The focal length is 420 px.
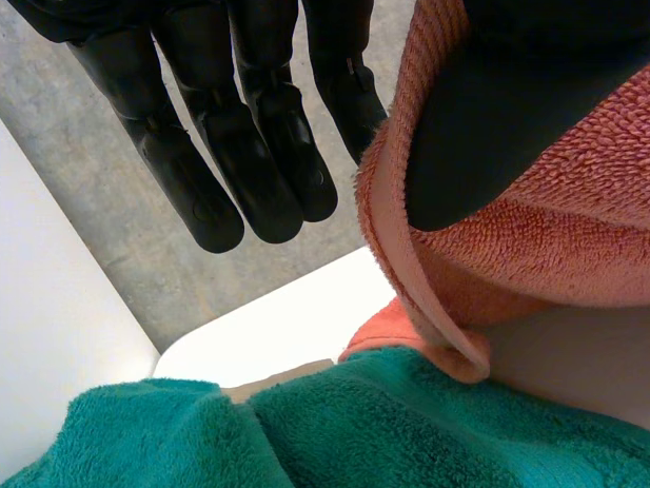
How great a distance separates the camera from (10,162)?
467mm

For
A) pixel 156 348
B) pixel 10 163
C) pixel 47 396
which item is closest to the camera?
pixel 47 396

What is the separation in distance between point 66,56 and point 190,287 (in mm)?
318

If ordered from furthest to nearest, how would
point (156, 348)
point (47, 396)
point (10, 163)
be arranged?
point (156, 348), point (10, 163), point (47, 396)

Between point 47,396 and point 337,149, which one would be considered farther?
point 337,149

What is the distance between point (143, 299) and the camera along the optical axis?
0.57m

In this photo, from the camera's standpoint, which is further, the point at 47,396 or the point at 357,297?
the point at 357,297

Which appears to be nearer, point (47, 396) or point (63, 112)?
point (47, 396)

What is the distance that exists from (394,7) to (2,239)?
526 mm

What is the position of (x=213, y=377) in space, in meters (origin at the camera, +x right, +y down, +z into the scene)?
(-0.130, 0.156, 0.477)

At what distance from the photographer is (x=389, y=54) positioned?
546 millimetres

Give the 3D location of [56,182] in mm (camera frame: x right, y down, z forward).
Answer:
(-335, -76, 510)

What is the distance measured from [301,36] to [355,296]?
1.091ft

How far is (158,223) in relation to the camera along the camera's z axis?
547 millimetres

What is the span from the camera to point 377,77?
1.809ft

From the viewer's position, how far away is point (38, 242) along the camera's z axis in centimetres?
45.8

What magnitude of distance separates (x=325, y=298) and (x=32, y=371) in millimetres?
315

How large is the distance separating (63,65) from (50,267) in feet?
0.78

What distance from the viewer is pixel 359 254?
589 millimetres

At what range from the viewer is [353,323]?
0.46 m

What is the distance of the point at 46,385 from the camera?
1.286 feet

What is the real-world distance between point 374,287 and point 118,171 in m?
0.35

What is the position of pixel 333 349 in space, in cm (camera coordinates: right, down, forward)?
(0.9, 11.0, 43.3)
